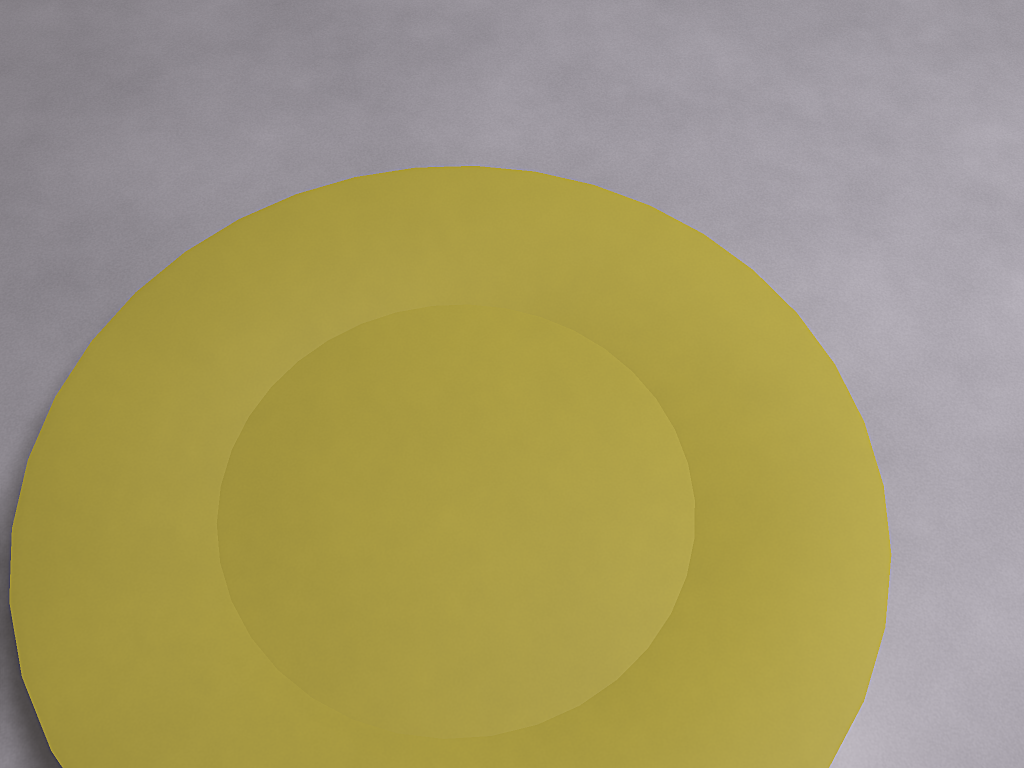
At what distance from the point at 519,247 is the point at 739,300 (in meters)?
0.07

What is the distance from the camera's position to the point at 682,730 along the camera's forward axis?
243mm

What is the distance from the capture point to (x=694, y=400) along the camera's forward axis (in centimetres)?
30.0

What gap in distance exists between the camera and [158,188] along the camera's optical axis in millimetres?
353

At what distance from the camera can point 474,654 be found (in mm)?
259

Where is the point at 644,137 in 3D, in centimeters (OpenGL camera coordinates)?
(5.1, 9.5, -37.3)

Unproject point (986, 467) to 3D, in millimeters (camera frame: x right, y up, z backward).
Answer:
(146, -26, -298)

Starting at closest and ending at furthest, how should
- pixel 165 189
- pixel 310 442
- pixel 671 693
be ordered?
1. pixel 671 693
2. pixel 310 442
3. pixel 165 189

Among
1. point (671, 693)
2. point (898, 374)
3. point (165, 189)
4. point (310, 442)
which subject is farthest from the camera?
point (165, 189)

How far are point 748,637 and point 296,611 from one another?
122mm

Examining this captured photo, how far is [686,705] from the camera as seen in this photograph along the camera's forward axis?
247 millimetres

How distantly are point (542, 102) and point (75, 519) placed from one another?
23.0 centimetres

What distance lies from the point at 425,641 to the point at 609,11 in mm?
283

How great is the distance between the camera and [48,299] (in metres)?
0.33

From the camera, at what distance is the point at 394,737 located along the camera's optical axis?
247mm

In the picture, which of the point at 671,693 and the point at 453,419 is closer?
the point at 671,693

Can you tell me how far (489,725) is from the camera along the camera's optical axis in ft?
0.82

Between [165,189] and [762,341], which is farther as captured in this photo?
[165,189]

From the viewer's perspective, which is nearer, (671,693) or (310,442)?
(671,693)

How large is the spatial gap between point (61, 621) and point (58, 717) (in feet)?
0.08

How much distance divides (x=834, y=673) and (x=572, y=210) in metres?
0.17

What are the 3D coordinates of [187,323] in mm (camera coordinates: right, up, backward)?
(-102, 19, -305)

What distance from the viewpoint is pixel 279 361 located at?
0.31 meters
